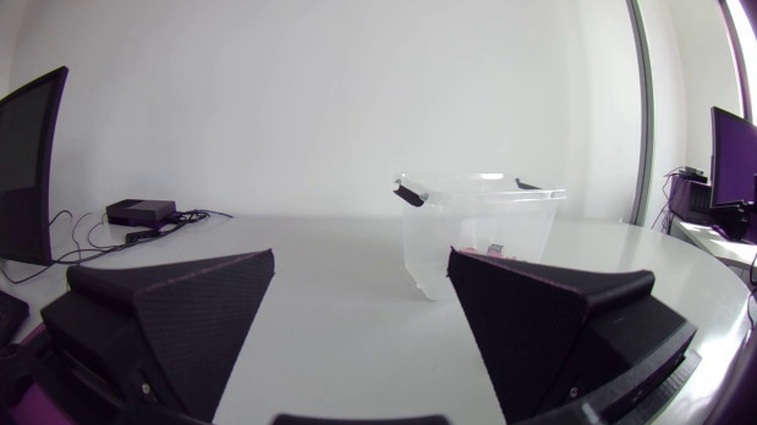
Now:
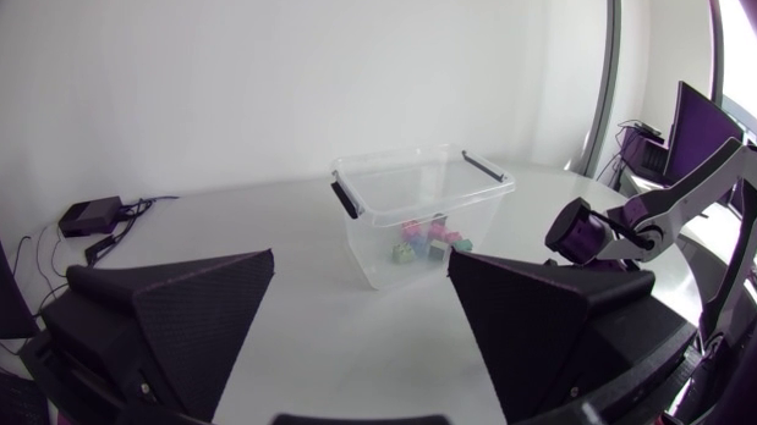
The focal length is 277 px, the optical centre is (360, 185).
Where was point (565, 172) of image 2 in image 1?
[618, 223]
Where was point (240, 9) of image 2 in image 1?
[318, 51]
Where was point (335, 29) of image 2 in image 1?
[401, 78]
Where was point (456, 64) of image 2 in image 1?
[509, 116]
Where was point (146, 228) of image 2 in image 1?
[192, 236]
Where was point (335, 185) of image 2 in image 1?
[399, 189]
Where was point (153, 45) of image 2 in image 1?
[237, 71]
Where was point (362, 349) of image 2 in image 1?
[411, 351]
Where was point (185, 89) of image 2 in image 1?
[261, 115]
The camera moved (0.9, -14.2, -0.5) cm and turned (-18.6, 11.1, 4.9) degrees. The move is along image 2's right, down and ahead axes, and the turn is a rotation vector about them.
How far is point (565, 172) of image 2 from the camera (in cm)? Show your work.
Match in image 1: (618, 223)
Lens distortion: too large to triangulate
Depth ≈ 86.3 cm
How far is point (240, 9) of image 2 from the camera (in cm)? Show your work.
Match in image 1: (318, 51)
Lens distortion: too large to triangulate
Depth ≈ 53.0 cm
